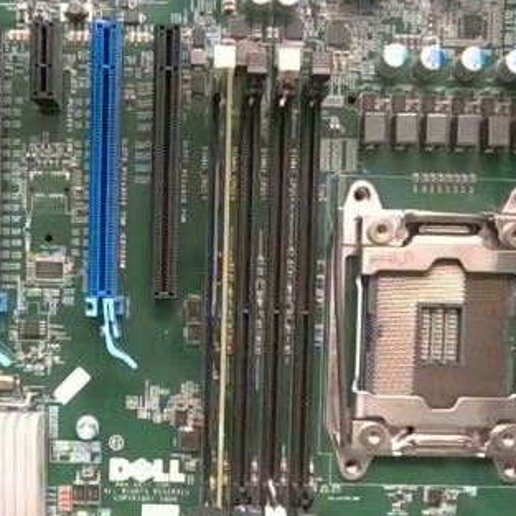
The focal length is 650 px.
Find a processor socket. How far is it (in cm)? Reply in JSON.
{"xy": [439, 294], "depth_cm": 22.2}
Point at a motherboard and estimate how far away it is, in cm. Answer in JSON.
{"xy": [234, 165], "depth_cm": 22.1}
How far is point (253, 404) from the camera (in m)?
0.224
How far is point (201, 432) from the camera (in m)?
0.227
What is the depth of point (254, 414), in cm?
22.4
